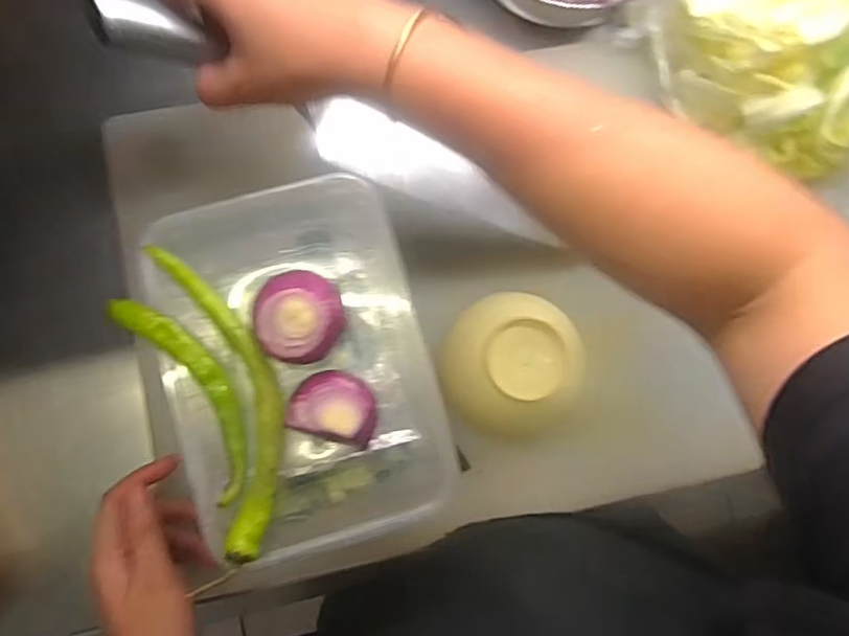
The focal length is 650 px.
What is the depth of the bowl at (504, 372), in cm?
45.4
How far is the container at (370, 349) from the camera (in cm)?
32.7
